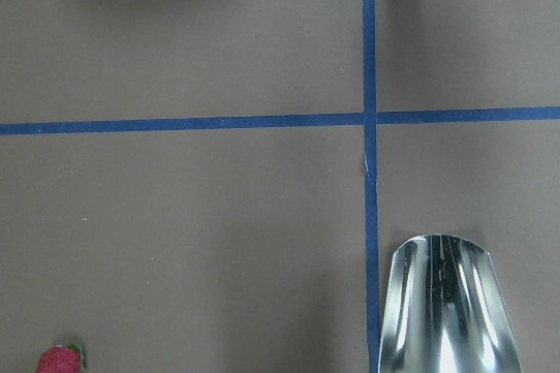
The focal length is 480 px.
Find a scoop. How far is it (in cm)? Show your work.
Location: (447, 362)
Endpoints: (382, 324), (509, 324)
Size in the image = 509 − 382 = 127 px
Actual size ≈ 9.1 cm
Distance = focal length × actual size ÷ size in the image = 480 × 9.1 ÷ 127 = 34.4 cm
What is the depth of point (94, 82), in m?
0.42
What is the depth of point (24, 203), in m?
0.41
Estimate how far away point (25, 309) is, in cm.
40.0
